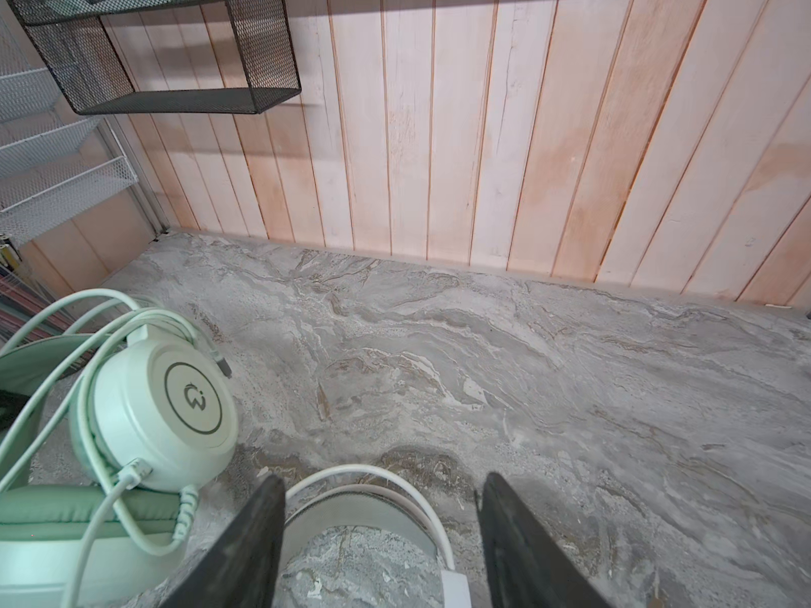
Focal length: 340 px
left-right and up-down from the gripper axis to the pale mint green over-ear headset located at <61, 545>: 15 cm left and 8 cm down.
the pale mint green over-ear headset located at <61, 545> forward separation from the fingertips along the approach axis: 3 cm.
